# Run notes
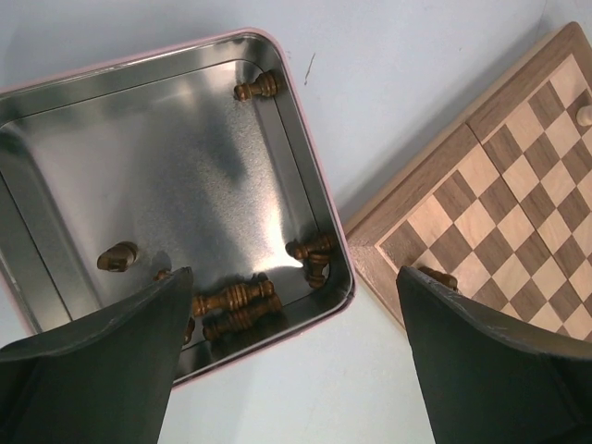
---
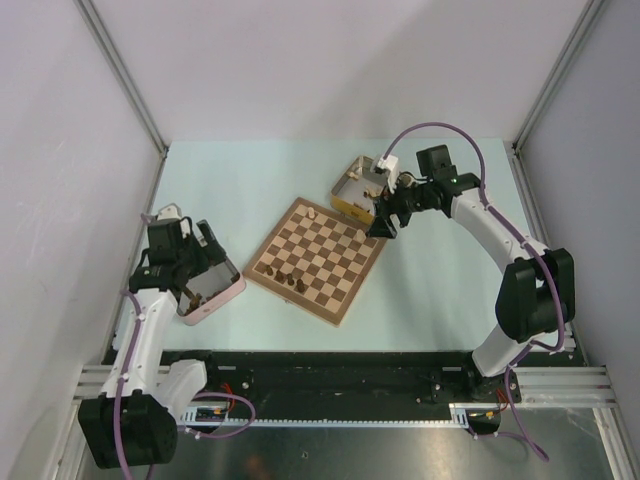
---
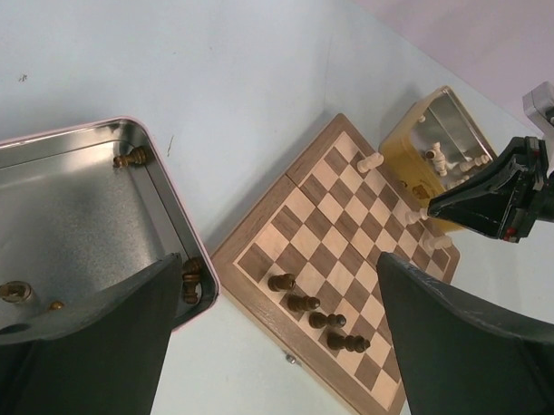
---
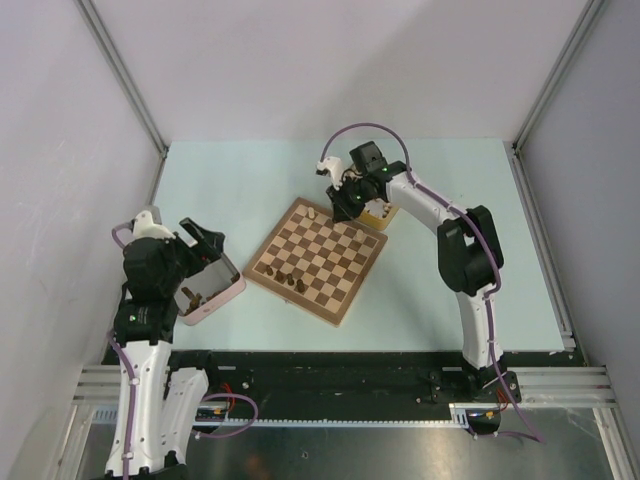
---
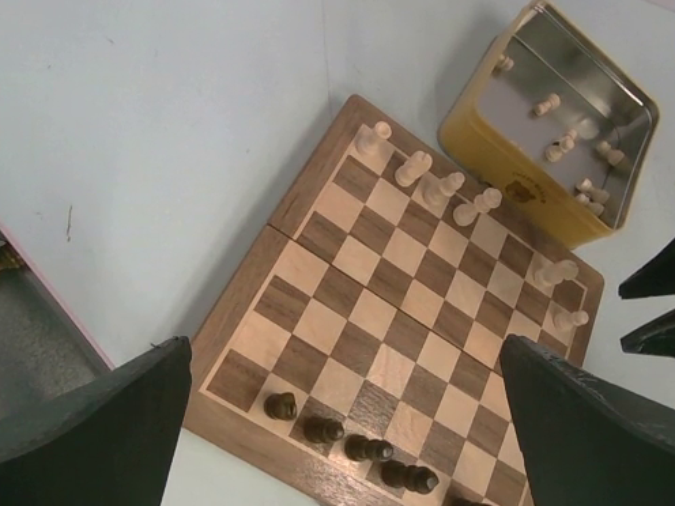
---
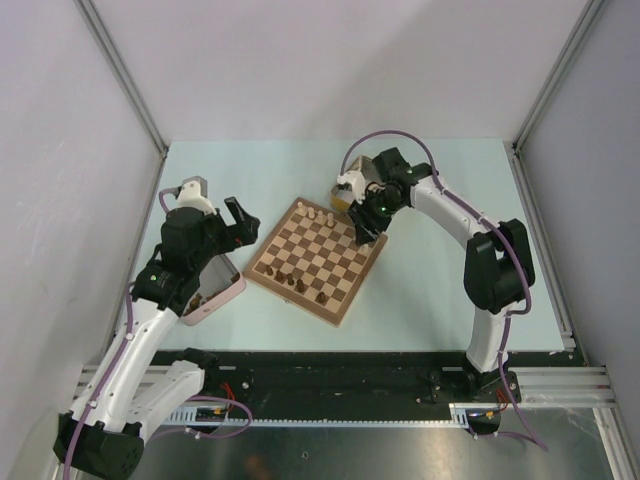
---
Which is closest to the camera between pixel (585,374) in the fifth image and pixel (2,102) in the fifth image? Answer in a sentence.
Of the two, pixel (585,374) in the fifth image and pixel (2,102) in the fifth image, the one nearest the camera is pixel (585,374) in the fifth image.

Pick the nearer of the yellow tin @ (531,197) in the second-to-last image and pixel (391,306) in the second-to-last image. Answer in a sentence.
Between the yellow tin @ (531,197) in the second-to-last image and pixel (391,306) in the second-to-last image, the one that comes first in depth is pixel (391,306) in the second-to-last image.

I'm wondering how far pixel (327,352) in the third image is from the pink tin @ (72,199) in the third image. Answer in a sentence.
The distance from the pink tin @ (72,199) in the third image to pixel (327,352) in the third image is 29.1 centimetres.

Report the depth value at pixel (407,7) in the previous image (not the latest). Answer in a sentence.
The depth of pixel (407,7) in the previous image (not the latest) is 52.0 centimetres.

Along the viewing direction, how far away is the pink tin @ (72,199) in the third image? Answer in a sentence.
The pink tin @ (72,199) in the third image is at a depth of 30.9 centimetres.

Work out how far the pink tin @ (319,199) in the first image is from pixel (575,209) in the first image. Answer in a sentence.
The pink tin @ (319,199) in the first image and pixel (575,209) in the first image are 24.5 centimetres apart.

